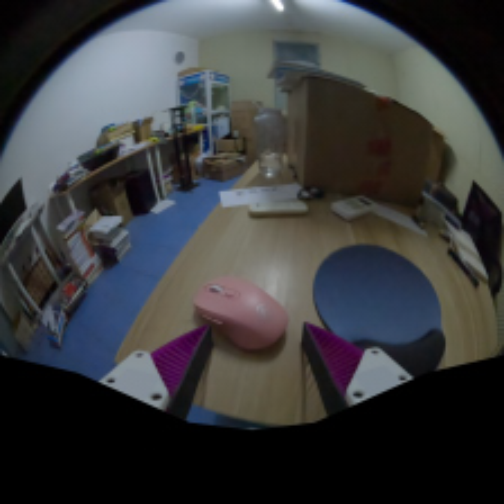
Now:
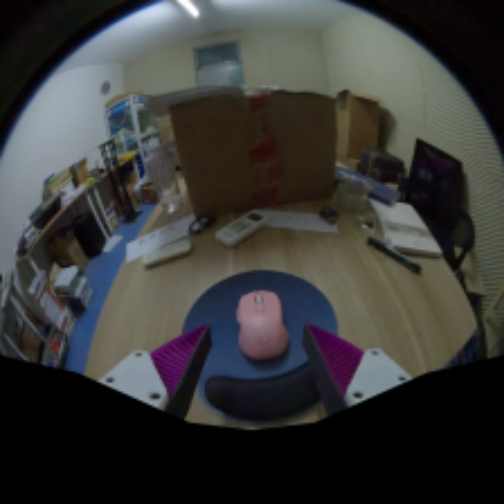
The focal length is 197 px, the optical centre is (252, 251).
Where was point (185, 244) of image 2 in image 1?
[301, 204]
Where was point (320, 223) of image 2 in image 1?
[414, 225]
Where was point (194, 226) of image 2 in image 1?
[304, 193]
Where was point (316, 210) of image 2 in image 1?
[409, 213]
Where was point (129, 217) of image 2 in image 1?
[185, 186]
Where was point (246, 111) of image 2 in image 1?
[373, 107]
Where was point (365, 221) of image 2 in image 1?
[444, 235]
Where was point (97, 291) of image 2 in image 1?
[136, 247]
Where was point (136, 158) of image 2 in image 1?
[203, 132]
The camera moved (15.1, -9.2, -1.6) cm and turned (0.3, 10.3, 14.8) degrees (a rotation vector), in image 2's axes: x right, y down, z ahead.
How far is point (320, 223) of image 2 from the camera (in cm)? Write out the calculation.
In image 1: (414, 225)
Lens distortion: too large to triangulate
Depth by eye ≈ 45.6 cm
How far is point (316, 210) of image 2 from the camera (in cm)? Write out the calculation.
In image 1: (409, 213)
Lens distortion: too large to triangulate
Depth by eye ≈ 50.6 cm
